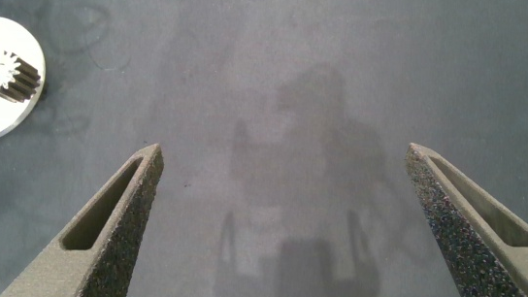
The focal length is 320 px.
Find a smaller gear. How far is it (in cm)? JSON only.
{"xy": [8, 79], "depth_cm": 29.1}
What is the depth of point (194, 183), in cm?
28.6
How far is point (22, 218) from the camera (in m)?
0.297
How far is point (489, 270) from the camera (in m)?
0.077
